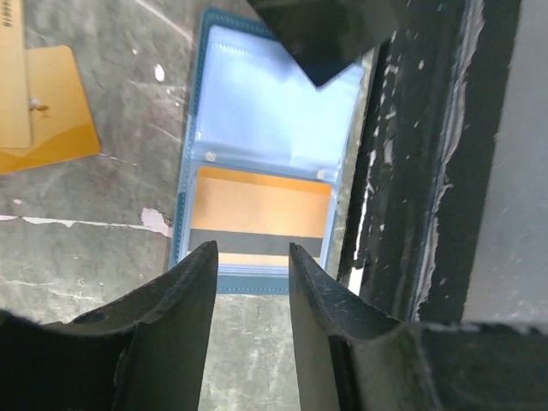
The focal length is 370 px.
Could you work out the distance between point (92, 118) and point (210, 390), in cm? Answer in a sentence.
The vector from point (92, 118) to point (210, 390) has a length of 17.7 cm.
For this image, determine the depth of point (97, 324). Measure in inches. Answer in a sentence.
From the lens, point (97, 324) is about 2.6 in away.
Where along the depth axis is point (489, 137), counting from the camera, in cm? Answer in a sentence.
From the lens, point (489, 137) is about 29.3 cm away.
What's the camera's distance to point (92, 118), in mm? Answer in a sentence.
Looking through the camera, point (92, 118) is about 188 mm away.
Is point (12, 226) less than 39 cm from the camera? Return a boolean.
True
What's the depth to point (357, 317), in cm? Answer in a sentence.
Point (357, 317) is at a depth of 7.7 cm.
